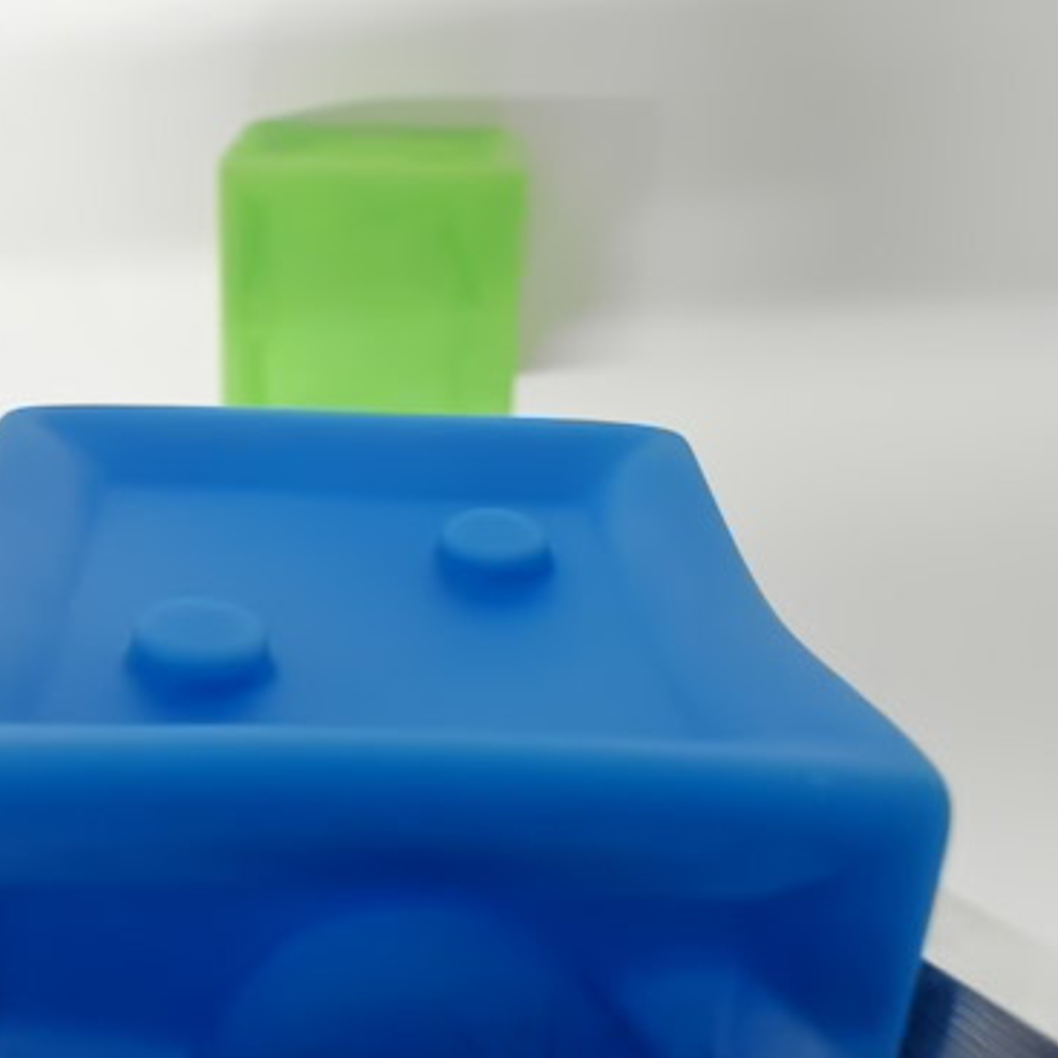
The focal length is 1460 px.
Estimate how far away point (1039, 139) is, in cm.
30.2
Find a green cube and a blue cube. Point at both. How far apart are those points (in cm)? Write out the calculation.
Green cube: pixel (373, 234), depth ~ 25.7 cm
Blue cube: pixel (572, 840), depth ~ 7.2 cm
Offset across the image ~ 5.1 cm
Depth offset = 25.7 - 7.2 = 18.5 cm
Total distance = sqrt(offset across the image**2 + depth offset**2) = sqrt(5.1**2 + 18.5**2) = 19.2 cm
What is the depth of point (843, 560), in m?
0.330
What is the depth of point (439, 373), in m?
0.265
